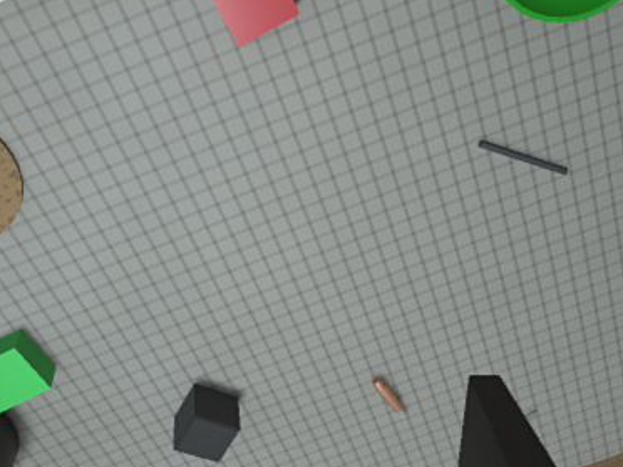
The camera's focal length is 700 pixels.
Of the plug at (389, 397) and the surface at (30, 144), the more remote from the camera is the plug at (389, 397).
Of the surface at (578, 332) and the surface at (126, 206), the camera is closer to the surface at (126, 206).
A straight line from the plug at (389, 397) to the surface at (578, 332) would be 0.15 metres long.
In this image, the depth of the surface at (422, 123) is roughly 0.42 metres.
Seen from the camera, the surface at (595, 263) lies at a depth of 0.49 metres.
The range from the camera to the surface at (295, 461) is 0.54 metres.
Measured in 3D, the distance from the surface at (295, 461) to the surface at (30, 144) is 0.31 metres.
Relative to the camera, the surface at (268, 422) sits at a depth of 0.51 metres.
